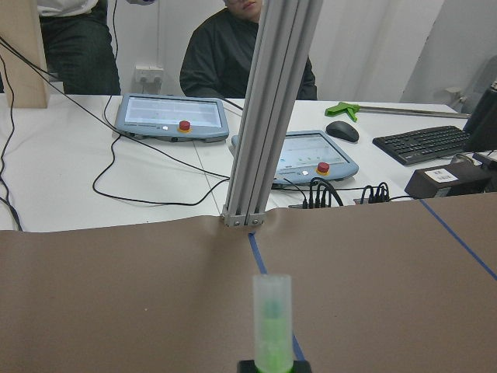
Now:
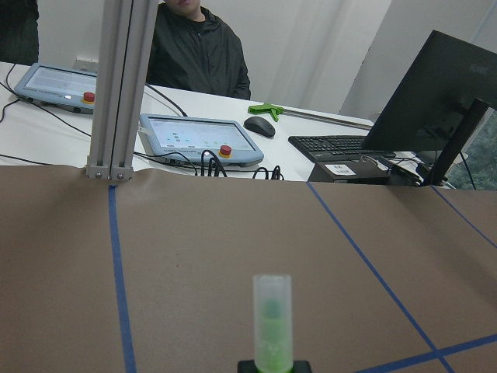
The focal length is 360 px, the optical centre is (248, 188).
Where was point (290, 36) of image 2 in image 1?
[343, 17]
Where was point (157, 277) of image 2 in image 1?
[322, 330]
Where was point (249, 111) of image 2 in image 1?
[327, 114]
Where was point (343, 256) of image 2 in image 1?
[482, 285]
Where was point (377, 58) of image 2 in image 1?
[443, 32]
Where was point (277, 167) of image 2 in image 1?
[383, 184]
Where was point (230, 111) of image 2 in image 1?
[308, 117]
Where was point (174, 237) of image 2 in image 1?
[321, 283]
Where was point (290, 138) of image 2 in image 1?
[374, 140]
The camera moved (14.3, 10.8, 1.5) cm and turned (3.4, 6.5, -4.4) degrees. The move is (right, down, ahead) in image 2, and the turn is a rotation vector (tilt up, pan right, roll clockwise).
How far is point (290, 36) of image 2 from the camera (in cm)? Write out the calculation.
In image 1: (343, 17)
Lens distortion: small
With the camera's turn undone = (343, 17) rotated by (-3.4, -6.5, 4.4) degrees = (310, 52)
Shift in x = 310 - 290 = 20 px
Pixels from centre = 310 - 248 = 62 px
Depth = (focal length × move right - pixels from centre × move ahead) / shift = (360 × 14.3 - 62 × 1.5) / 20 = (5148 - 93) / 20 = 5055 / 20 = 252.8 cm
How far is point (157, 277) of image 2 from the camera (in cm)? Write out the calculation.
In image 1: (322, 330)
Lens distortion: small
With the camera's turn undone = (322, 330) rotated by (-3.4, -6.5, 4.4) degrees = (270, 357)
Shift in x = 270 - 157 = 113 px
Pixels from centre = 270 - 248 = 22 px
Depth = (focal length × move right - pixels from centre × move ahead) / shift = (360 × 14.3 - 22 × 1.5) / 113 = (5148 - 33) / 113 = 5115 / 113 = 45.3 cm
